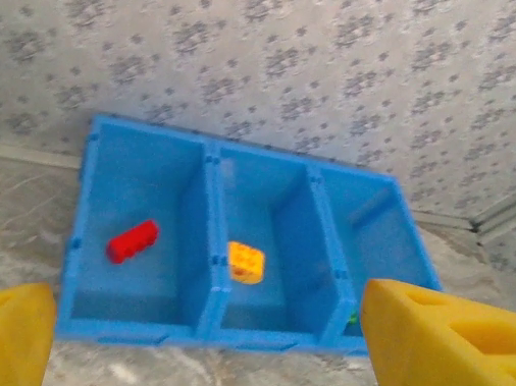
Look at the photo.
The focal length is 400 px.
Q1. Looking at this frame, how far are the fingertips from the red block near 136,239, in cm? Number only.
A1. 41.1

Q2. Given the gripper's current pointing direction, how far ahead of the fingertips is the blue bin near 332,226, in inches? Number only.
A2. 13.8

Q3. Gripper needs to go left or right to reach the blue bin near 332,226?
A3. right

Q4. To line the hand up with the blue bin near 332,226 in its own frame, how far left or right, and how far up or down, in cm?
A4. 16.2 right, then 23.0 down

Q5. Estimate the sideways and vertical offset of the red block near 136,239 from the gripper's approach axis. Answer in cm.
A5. 8.4 left, then 23.5 down

